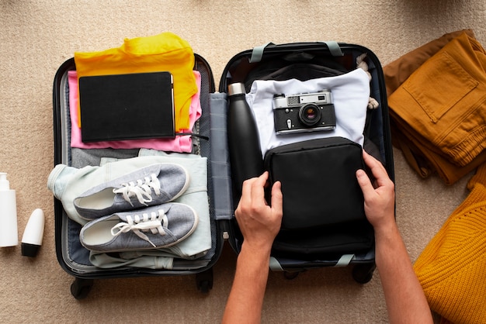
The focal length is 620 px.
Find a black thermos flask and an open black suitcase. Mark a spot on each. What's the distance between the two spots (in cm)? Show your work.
Black thermos flask: at (241, 139), depth ≈ 139.0 cm
Open black suitcase: at (220, 165), depth ≈ 141.2 cm
Gap in the image plane ≈ 7.6 cm
Depth gap = 141.2 - 139.0 = 2.2 cm
Straight-line distance = √(gap in the image plane² + depth gap²) = √(7.6² + 2.2²) = 7.9 cm
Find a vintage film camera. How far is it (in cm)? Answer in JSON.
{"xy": [303, 112], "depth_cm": 139.6}
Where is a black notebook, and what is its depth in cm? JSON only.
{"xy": [126, 106], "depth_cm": 142.0}
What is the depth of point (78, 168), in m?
1.441
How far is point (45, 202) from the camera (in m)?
1.572
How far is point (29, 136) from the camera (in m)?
1.581
